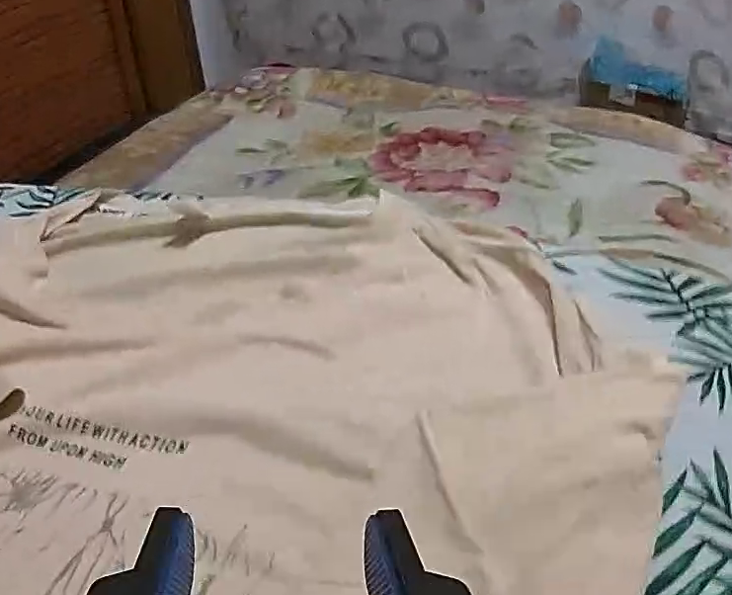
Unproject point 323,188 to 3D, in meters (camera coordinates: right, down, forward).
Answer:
(-0.066, -0.177, 1.000)

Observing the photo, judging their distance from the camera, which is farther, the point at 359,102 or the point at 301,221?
the point at 359,102

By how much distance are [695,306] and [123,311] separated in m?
0.32

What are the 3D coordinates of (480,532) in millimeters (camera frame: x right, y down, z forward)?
(44, 85, 218)

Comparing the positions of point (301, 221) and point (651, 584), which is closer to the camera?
point (651, 584)

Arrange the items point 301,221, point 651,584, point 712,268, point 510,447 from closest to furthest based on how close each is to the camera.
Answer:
point 651,584 → point 510,447 → point 301,221 → point 712,268

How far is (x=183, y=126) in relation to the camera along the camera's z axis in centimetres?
118.2

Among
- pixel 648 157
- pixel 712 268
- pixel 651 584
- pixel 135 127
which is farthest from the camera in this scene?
pixel 135 127

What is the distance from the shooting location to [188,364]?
0.30 metres

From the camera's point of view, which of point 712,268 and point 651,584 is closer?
point 651,584

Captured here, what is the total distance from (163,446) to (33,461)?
64 mm

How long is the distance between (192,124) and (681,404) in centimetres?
111.8

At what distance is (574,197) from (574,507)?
2.690 ft

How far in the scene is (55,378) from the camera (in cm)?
29.1

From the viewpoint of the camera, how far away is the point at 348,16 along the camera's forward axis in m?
1.93

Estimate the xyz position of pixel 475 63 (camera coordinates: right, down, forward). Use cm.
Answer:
(35.8, -74.2, 186.6)

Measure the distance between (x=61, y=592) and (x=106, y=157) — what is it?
1.00 m

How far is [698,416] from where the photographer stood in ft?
0.85

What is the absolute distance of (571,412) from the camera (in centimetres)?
25.9

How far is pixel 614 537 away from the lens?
211 mm

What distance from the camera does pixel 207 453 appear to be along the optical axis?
0.26m

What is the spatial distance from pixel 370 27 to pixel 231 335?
6.054ft

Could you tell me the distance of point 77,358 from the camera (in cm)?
30.4
